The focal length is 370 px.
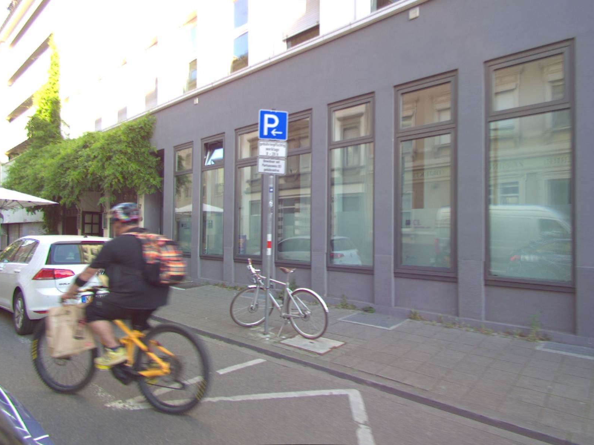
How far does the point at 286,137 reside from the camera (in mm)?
5350

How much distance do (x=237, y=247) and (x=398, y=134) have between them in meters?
4.73

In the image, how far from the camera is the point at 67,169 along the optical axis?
13.1 metres

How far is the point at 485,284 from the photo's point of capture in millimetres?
5221

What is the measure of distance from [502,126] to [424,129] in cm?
116

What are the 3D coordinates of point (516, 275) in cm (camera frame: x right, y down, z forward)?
(322, 76, 535)

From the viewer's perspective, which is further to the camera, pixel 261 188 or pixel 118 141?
pixel 118 141

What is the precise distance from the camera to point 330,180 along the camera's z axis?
7310mm

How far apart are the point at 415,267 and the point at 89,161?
11.2m

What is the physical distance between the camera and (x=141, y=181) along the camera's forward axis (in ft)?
38.5

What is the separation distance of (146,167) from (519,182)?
1049 centimetres

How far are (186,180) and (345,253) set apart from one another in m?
7.38

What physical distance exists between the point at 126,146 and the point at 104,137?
820 mm

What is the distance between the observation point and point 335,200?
290 inches

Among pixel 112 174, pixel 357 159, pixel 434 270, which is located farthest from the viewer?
pixel 112 174

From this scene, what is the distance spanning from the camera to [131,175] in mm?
11508

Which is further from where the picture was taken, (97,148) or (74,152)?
(74,152)

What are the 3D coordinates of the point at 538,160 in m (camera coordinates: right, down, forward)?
(3.45, -0.87, 5.20)

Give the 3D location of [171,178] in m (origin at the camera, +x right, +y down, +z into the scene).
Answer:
(-3.71, -1.27, 11.07)

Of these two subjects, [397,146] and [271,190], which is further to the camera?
[271,190]

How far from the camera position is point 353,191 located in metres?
7.59

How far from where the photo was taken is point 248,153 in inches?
374

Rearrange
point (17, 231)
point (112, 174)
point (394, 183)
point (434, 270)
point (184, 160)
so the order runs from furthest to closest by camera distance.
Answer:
point (17, 231) > point (184, 160) > point (112, 174) > point (394, 183) > point (434, 270)
